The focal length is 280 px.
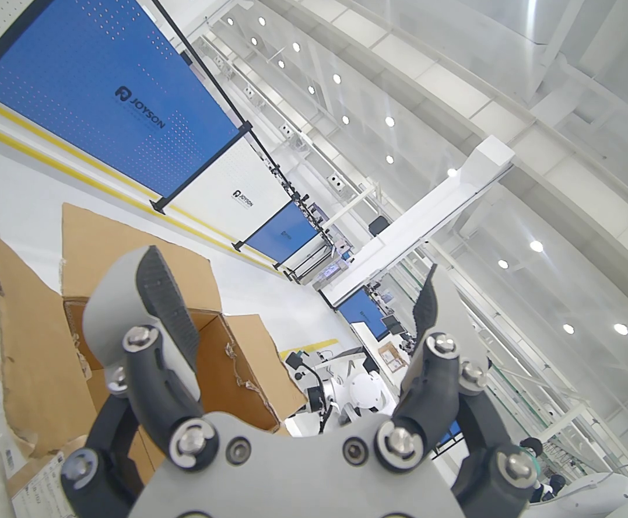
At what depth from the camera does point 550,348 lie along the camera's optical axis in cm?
866.2

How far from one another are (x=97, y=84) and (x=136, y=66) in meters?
0.264

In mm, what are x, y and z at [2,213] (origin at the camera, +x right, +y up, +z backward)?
(-1373, 201, -1075)

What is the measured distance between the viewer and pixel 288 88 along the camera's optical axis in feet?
34.882

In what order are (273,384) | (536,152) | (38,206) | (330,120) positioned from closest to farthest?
(273,384), (38,206), (536,152), (330,120)

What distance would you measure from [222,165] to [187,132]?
20.43 inches

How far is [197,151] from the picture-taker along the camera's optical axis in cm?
235.5

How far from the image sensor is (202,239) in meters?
3.098

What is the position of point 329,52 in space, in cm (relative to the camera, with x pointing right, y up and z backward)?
(51.5, 706.5, -923.6)

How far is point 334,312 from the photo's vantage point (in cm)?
739.6

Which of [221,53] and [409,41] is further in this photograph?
[221,53]

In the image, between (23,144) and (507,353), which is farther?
(507,353)

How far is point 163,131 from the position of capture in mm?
2039

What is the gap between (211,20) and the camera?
963.8 cm

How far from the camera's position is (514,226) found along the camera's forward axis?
8.034 metres

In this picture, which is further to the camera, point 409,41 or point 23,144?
point 409,41

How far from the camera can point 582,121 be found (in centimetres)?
608.8

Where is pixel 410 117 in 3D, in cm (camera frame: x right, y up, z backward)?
(291.5, 427.6, -841.0)

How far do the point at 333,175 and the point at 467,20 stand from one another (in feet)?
18.287

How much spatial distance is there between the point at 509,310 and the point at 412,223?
484.3 centimetres

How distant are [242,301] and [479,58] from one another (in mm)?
8212

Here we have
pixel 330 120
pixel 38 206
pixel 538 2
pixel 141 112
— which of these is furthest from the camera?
pixel 330 120

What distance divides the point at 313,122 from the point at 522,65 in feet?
21.897
